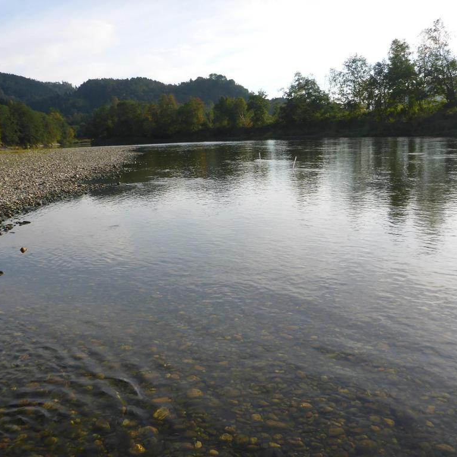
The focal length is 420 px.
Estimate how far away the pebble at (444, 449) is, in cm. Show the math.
Edges: (435, 449), (454, 449)
Actual size ≈ 25.4 cm
Size in the image = 454 - 435 = 19 px
Depth = focal length × actual size / size in the image = 420 × 25.4 / 19 = 561.5 cm
